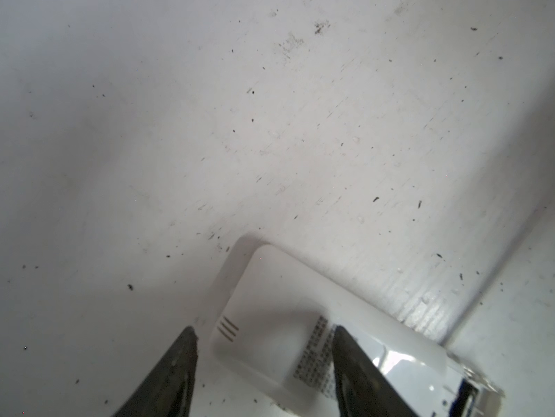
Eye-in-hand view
- Which of these two is further from the camera: the white plastic remote at column 274, row 300, pixel column 148, row 129?
= pixel column 148, row 129
